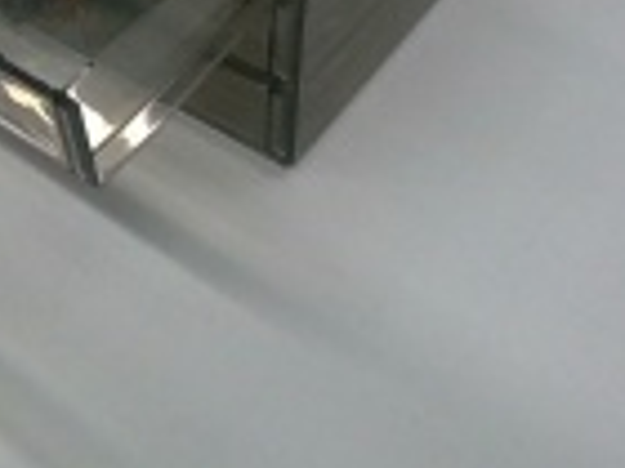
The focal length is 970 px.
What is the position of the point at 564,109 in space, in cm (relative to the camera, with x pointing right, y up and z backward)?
(7.9, 4.0, -32.3)

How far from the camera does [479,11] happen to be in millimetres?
347

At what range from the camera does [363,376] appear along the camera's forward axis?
266 mm

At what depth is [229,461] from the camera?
0.251 m

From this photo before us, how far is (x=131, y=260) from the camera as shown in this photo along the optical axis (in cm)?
28.1

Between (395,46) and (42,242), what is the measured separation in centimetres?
13.4

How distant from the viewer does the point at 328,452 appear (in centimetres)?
25.4

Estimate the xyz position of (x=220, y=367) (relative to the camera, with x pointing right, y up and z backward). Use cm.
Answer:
(-2.5, -3.6, -26.4)

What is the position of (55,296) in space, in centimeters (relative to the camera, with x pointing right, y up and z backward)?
(-7.4, -1.8, -27.3)

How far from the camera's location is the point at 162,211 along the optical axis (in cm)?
29.1

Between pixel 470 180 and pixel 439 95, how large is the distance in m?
0.035

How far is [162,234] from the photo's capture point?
28.7cm

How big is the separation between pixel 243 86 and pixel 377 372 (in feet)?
0.289

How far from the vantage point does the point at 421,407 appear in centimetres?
26.2

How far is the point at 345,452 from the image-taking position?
0.254m

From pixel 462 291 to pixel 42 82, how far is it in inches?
5.55

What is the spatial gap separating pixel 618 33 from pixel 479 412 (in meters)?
0.151

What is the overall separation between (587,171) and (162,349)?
0.139 metres
